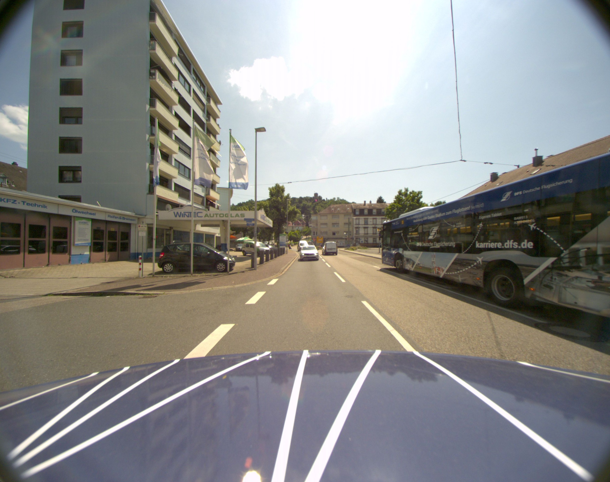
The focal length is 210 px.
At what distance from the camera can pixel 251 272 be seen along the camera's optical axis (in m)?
12.2

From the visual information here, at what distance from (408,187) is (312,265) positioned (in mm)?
34488

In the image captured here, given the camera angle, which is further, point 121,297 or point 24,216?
point 24,216

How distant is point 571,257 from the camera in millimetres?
3637

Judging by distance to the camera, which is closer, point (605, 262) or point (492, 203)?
point (605, 262)

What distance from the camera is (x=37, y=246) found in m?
14.4

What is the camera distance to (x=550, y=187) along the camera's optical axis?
4025 mm

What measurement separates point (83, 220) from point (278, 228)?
32.4 m

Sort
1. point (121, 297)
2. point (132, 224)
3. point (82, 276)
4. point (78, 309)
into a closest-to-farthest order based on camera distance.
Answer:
point (78, 309)
point (121, 297)
point (82, 276)
point (132, 224)

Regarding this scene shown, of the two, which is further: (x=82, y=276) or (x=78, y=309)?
(x=82, y=276)

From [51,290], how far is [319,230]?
236 feet

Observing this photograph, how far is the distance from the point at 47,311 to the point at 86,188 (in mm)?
19778

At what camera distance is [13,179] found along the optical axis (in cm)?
3883

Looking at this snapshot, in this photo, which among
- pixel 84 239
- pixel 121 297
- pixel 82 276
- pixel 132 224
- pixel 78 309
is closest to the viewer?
pixel 78 309

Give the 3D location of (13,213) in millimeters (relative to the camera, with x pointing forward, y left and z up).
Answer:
(11148, 15236, 1544)

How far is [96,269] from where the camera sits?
13.4 metres

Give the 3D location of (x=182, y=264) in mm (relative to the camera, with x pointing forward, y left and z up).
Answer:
(11099, 6435, -1092)

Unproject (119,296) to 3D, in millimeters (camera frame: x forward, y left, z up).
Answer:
(7218, 6281, -1774)

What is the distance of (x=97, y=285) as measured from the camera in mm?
8919

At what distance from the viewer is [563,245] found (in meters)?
5.17

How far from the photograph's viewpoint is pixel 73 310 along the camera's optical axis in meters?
5.79

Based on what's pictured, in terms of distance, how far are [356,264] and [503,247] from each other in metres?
11.7

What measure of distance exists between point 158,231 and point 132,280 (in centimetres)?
1525
